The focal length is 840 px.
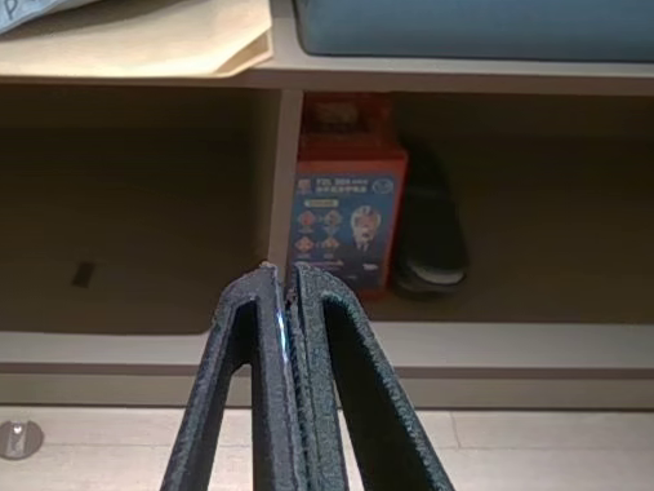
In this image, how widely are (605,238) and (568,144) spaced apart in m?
0.237

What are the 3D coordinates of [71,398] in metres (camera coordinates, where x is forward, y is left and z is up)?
(0.919, 0.289, -0.172)

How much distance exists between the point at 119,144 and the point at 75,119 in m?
0.082

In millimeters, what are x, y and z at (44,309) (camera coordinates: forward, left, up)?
(950, 330, -73)

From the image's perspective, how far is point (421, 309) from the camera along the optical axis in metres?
1.023

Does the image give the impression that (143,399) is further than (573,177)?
No

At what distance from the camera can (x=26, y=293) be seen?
0.967m

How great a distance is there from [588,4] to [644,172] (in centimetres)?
63.5

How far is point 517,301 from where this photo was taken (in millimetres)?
1052

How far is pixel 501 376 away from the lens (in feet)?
3.185

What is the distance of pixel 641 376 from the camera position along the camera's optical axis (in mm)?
993

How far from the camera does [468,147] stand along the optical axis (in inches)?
52.07

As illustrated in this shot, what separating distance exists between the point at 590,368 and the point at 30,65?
2.216 ft

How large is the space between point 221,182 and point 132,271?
0.228 metres

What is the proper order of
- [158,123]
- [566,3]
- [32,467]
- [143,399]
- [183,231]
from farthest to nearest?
[158,123] > [183,231] > [143,399] > [32,467] > [566,3]

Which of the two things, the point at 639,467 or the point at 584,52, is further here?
the point at 639,467

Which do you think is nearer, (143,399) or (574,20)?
(574,20)

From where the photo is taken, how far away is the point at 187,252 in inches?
41.61

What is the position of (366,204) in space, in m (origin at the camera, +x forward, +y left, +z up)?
(0.942, -0.041, 0.043)

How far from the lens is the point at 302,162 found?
2.956 ft

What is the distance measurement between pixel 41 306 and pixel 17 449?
0.554 feet

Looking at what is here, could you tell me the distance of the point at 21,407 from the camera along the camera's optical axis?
3.018 feet

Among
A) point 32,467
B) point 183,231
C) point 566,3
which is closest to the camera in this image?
point 566,3
